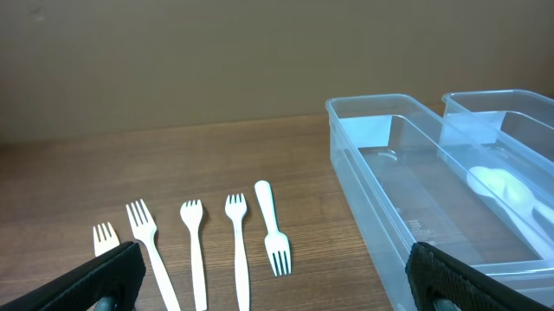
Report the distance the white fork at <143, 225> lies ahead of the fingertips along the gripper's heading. 20.9 cm
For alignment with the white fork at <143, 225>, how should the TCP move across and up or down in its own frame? 17.0 cm to the left, 16.3 cm down
